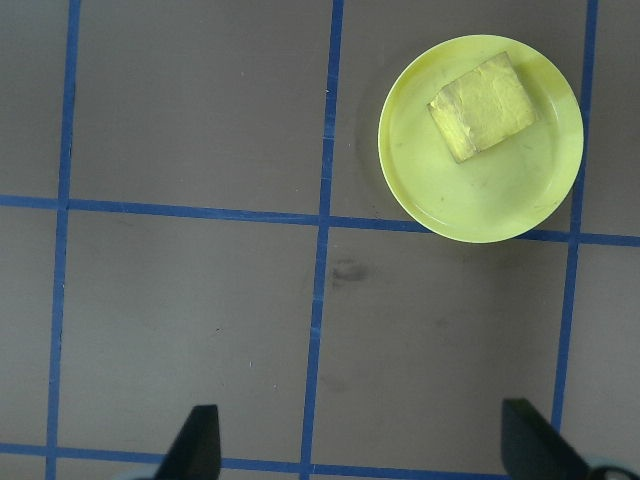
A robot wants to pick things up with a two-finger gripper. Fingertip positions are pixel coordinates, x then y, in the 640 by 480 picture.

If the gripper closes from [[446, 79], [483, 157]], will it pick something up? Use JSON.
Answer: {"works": true}

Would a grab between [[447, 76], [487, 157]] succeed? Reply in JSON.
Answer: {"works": true}

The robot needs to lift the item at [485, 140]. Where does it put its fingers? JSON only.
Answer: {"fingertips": [[461, 67], [491, 156]]}

